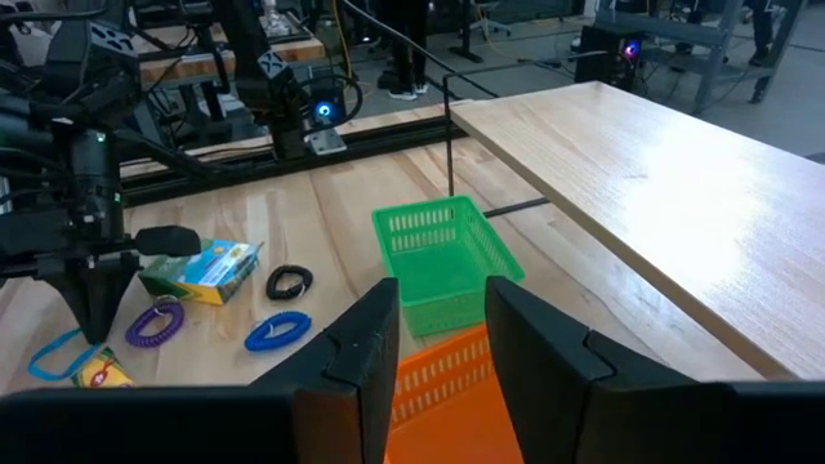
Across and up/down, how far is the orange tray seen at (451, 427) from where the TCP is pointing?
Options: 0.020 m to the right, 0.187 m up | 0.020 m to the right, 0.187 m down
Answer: 0.020 m to the right, 0.187 m down
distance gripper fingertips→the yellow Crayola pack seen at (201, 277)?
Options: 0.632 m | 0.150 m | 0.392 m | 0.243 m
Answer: 0.392 m
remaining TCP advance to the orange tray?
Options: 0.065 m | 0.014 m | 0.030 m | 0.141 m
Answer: 0.141 m
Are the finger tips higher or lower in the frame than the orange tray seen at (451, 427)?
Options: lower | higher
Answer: higher
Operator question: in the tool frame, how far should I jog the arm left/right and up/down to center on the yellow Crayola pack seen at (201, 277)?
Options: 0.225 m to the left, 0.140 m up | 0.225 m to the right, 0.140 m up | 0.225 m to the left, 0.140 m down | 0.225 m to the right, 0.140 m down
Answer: 0.225 m to the left, 0.140 m down
